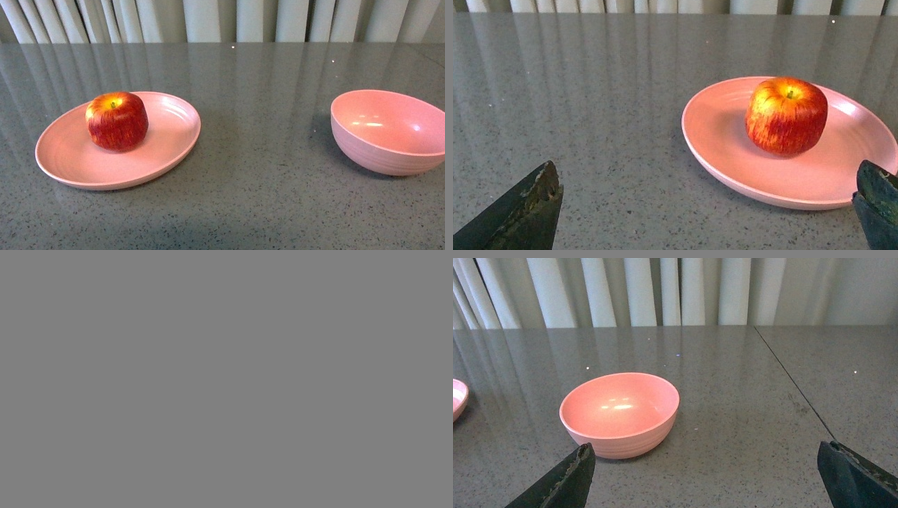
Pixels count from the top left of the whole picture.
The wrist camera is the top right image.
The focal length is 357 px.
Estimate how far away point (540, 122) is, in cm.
39.0
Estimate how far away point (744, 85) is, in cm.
41.8
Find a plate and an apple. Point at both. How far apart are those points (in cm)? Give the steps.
Plate: pixel (723, 144), depth ≈ 34.6 cm
Apple: pixel (785, 117), depth ≈ 29.4 cm
Difference in the image plane ≈ 5.3 cm
Depth difference = 34.6 − 29.4 = 5.2 cm
Straight-line distance = √(difference in the image plane² + depth difference²) = √(5.3² + 5.2²) = 7.4 cm
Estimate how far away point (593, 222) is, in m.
0.268
